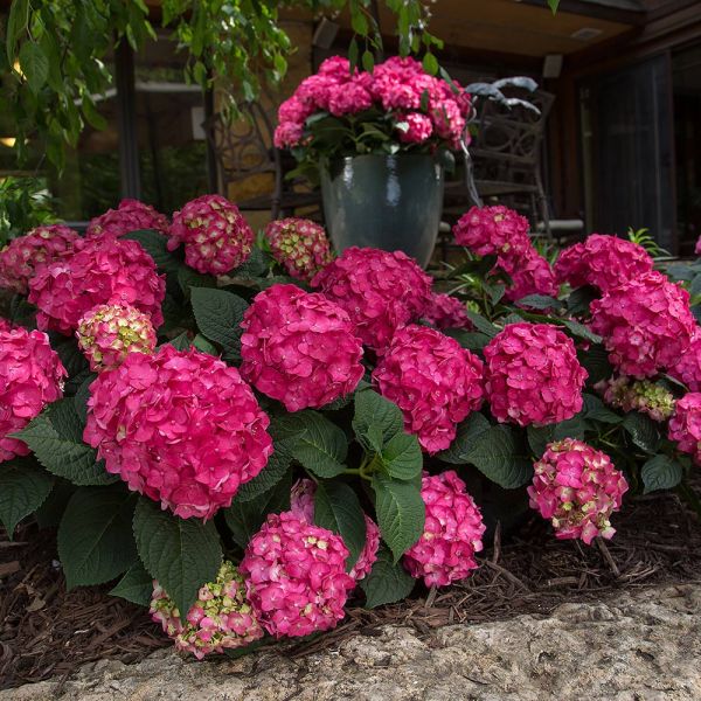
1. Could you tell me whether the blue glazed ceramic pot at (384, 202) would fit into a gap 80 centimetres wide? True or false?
True.
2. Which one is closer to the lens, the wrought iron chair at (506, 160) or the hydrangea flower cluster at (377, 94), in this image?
hydrangea flower cluster
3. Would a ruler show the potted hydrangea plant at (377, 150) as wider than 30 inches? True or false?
False.
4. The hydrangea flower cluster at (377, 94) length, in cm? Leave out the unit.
53.5
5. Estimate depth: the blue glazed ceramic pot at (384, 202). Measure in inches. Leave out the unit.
143.1
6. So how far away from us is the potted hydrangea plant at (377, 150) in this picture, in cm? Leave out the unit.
360.1
